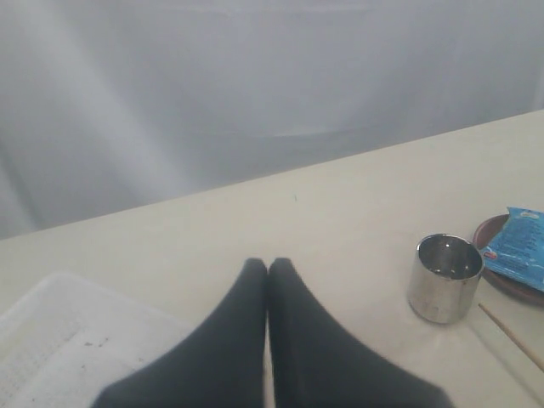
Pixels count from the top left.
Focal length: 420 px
closer to camera: pixel (x=219, y=243) or pixel (x=421, y=320)? Tell me briefly.
Answer: Pixel (x=219, y=243) and pixel (x=421, y=320) differ in depth, and the closer of them is pixel (x=421, y=320).
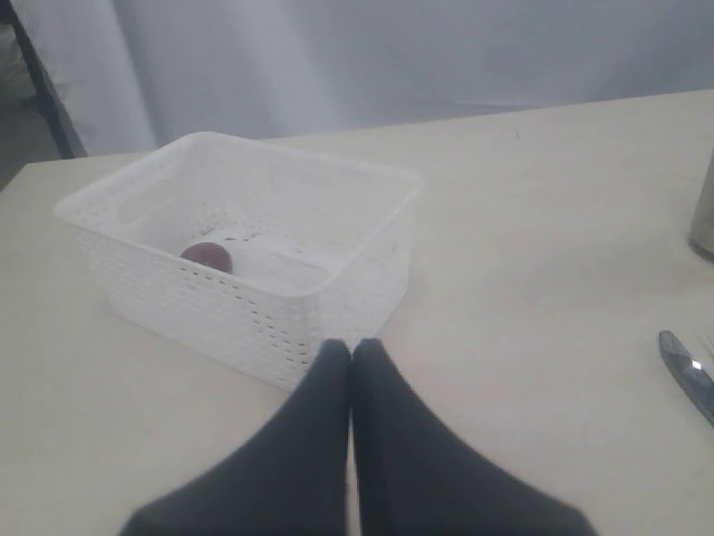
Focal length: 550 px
closer to camera: pixel (x=510, y=190) or pixel (x=629, y=47)? Tell me briefly.
Answer: Pixel (x=510, y=190) and pixel (x=629, y=47) differ in depth, and the closer of them is pixel (x=510, y=190).
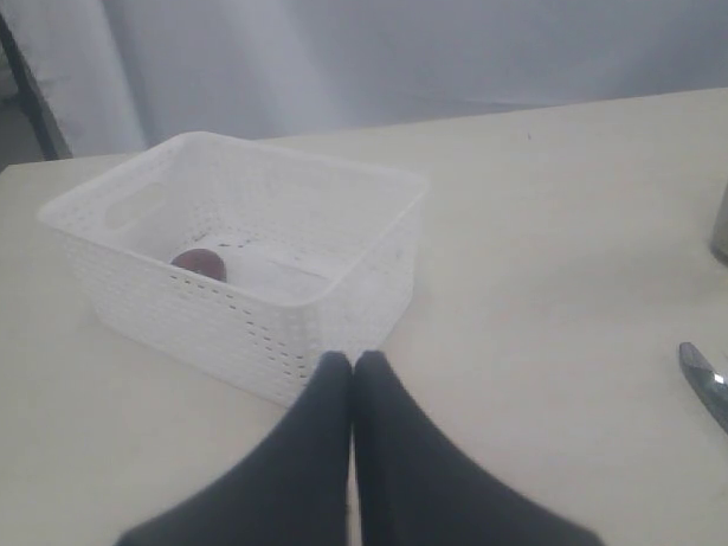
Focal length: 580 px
closer to camera: pixel (x=188, y=282) or pixel (x=422, y=30)? Tell me briefly.
Answer: Pixel (x=188, y=282) and pixel (x=422, y=30) differ in depth, and the closer of them is pixel (x=188, y=282).
